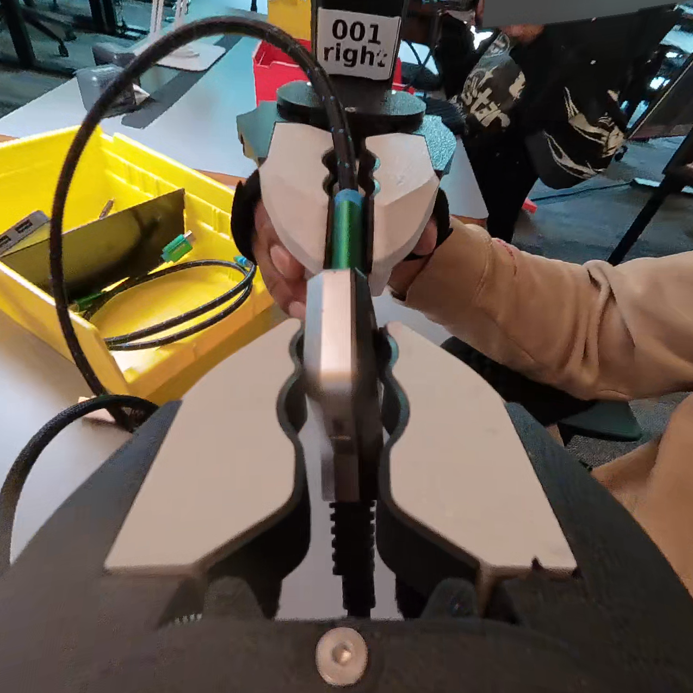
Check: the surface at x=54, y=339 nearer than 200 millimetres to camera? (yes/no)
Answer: no
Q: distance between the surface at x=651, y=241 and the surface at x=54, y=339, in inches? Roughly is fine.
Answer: 114 inches
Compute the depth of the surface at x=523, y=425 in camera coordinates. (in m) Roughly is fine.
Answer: 0.09 metres
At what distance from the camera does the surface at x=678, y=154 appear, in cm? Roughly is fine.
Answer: 60 centimetres
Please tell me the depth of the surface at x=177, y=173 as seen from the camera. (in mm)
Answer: 472 millimetres
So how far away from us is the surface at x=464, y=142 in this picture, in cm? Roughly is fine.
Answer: 94 centimetres
